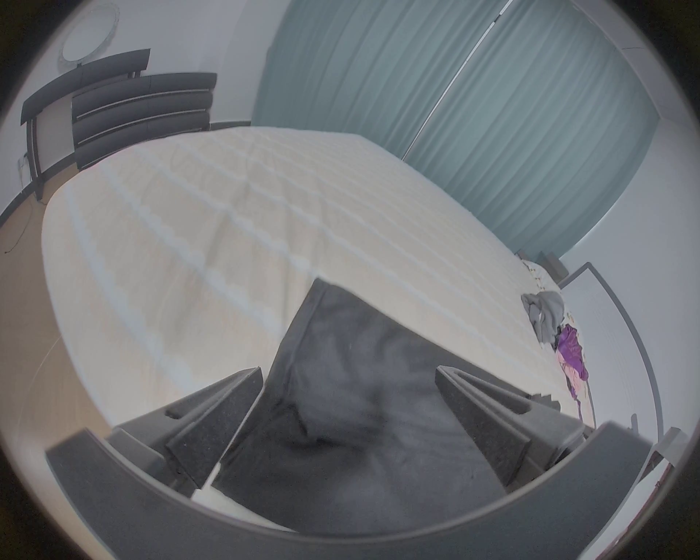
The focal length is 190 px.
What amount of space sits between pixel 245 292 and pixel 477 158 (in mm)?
1655

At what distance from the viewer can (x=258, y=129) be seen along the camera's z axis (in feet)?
1.388

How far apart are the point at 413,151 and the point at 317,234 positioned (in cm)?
144.1

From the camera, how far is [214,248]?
0.163 m

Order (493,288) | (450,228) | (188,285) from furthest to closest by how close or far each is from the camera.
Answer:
(450,228) → (493,288) → (188,285)

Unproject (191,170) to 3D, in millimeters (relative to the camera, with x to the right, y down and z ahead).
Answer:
(-240, -167, 210)

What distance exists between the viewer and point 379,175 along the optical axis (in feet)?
1.842

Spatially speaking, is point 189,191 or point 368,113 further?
point 368,113

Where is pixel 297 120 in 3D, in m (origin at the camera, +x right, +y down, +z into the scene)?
(-0.459, -1.420, 1.334)

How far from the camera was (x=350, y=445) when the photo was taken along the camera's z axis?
108 millimetres

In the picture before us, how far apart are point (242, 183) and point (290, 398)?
0.286 m

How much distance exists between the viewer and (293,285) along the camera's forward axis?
18.3 centimetres

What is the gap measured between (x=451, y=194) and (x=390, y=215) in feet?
4.234

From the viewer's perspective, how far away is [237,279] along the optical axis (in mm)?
158

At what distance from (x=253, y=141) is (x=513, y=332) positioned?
0.763m

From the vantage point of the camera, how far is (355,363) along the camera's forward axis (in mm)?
160

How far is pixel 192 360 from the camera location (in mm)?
104

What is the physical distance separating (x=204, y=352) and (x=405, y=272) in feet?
0.875

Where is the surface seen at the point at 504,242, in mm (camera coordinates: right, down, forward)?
(1352, -327, 1346)

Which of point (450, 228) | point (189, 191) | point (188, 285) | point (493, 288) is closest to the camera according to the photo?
point (188, 285)

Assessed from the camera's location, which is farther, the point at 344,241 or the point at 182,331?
the point at 344,241

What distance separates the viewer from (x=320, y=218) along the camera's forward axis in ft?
0.882

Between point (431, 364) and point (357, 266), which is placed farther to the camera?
point (357, 266)
